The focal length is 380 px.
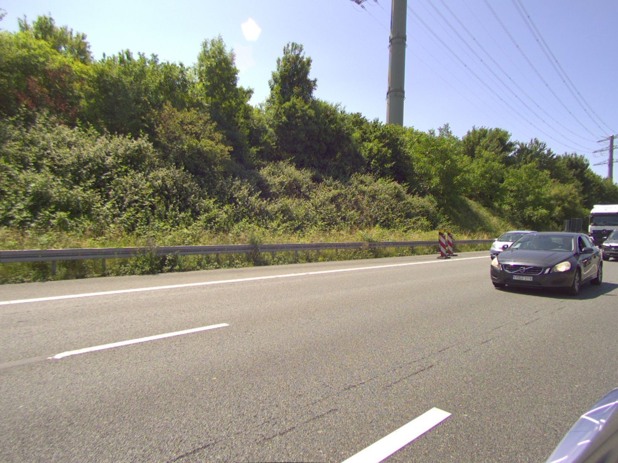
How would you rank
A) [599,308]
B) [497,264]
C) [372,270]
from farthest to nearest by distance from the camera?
[372,270] > [497,264] > [599,308]

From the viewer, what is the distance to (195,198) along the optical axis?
17937 millimetres

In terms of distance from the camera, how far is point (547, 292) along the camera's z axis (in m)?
9.39

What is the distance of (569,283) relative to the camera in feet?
29.7

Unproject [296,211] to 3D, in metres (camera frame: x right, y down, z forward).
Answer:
(-0.77, -1.12, 22.22)

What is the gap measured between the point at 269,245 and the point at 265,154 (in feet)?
44.9

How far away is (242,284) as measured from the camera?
977 cm

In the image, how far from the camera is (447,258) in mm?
19707

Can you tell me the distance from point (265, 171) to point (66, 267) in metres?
14.2

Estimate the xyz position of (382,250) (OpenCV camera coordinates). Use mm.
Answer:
(3953, 1012, 20927)

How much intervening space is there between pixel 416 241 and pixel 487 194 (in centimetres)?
3026

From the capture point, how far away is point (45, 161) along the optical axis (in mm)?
15528

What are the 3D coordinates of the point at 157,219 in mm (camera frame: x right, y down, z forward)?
(-6349, -477, 15709)

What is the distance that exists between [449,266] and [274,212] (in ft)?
30.6

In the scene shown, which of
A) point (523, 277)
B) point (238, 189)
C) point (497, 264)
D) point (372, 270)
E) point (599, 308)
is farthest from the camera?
point (238, 189)

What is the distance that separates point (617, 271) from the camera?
1467 cm

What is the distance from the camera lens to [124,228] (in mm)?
14052

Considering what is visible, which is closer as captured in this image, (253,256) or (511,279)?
(511,279)

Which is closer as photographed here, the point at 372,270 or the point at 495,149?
the point at 372,270

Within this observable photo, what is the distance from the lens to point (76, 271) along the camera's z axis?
1079 cm

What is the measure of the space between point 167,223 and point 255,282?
7872mm

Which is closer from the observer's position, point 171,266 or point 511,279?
point 511,279

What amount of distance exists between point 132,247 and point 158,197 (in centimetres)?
555
